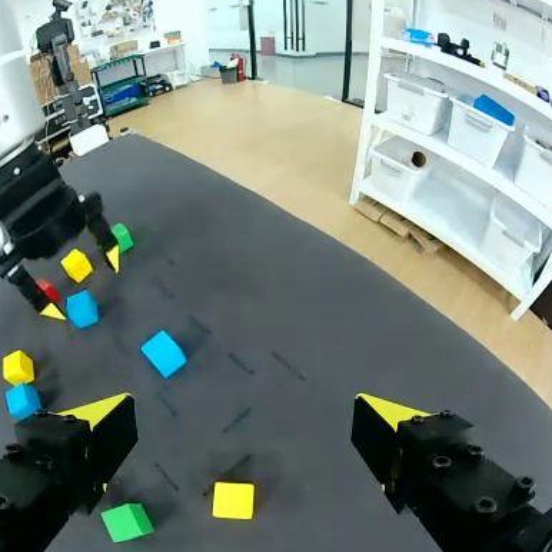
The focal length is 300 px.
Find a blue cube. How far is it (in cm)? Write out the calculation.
Location: (165, 353)
Edge pixels: (152, 339), (177, 370)
Size in the image = √((177 - 152)² + (370 - 339)²) = 40 px
True size ≈ 4.0 cm
Depth = focal length · true size / size in the image = 300 · 4.0 / 40 = 30.0 cm
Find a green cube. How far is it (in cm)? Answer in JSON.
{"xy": [126, 524], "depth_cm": 17.7}
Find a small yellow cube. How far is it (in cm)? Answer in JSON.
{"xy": [19, 366], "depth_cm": 26.6}
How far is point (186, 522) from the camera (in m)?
0.204
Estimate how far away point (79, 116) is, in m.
1.782
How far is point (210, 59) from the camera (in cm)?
327.3
